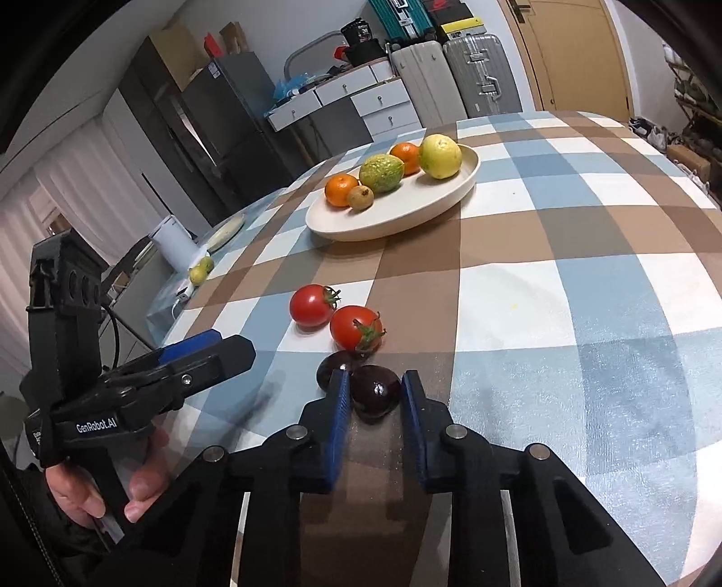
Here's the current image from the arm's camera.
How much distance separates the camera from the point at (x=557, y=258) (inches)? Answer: 5.9 inches
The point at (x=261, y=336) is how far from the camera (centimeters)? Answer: 22.2 centimeters
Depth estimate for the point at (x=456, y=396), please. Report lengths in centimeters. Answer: 12.4 centimeters
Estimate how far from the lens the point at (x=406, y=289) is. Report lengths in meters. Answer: 0.187 meters
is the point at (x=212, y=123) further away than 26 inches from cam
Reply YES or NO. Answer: YES
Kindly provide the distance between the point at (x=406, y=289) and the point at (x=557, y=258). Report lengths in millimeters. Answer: 106 millimeters
